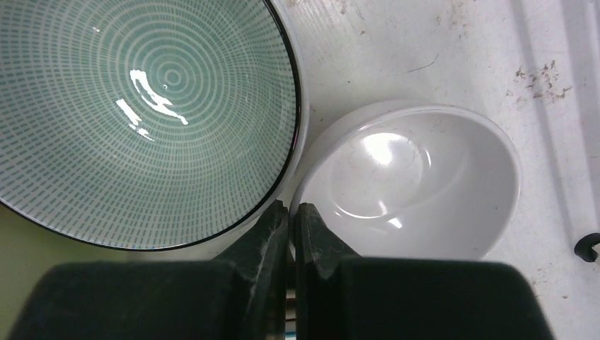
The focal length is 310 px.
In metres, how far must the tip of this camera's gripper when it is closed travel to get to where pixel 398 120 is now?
0.071

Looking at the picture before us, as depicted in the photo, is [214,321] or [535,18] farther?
[535,18]

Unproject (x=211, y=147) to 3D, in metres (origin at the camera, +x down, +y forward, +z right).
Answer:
(-0.010, 0.145, -0.041)

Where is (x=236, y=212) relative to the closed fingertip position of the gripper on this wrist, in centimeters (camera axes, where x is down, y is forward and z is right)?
(-0.1, -2.7, -2.1)

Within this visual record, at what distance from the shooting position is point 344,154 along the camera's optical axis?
172mm

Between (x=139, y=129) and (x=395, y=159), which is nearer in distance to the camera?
(x=139, y=129)

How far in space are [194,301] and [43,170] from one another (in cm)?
12.1

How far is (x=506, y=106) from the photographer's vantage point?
17.8 centimetres

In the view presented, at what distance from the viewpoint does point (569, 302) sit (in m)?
0.265

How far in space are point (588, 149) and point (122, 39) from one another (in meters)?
0.274

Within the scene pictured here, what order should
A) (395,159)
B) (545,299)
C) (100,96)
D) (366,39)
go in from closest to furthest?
(100,96)
(366,39)
(395,159)
(545,299)

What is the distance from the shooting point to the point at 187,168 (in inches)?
5.63

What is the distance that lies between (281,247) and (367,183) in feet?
0.316

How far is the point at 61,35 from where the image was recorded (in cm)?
11.8

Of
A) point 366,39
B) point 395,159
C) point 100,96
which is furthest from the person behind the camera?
point 395,159

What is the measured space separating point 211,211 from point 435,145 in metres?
0.122

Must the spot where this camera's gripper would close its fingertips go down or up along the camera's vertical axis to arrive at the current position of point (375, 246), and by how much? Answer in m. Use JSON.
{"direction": "down", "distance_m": 0.028}

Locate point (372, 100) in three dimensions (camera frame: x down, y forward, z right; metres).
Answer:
(-0.038, 0.170, 0.041)

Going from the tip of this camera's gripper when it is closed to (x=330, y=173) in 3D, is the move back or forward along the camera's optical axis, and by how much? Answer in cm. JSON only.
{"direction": "forward", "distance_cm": 2.6}

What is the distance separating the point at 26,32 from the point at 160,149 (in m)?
0.062

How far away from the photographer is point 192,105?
149mm

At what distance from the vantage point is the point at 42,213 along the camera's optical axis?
11.0 cm

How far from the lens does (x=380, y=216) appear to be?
0.190 metres

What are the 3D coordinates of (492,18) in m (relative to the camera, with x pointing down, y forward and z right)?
(-0.077, 0.155, 0.100)

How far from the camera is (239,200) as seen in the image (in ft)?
0.414

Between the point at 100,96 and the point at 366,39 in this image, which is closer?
the point at 100,96
